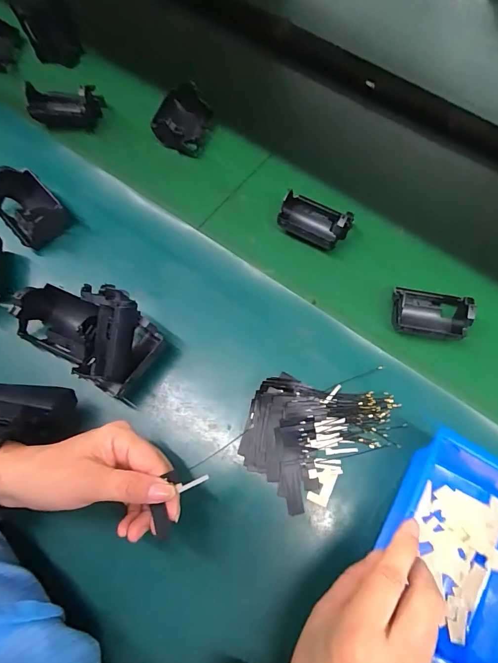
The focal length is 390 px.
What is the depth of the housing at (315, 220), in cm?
41.9
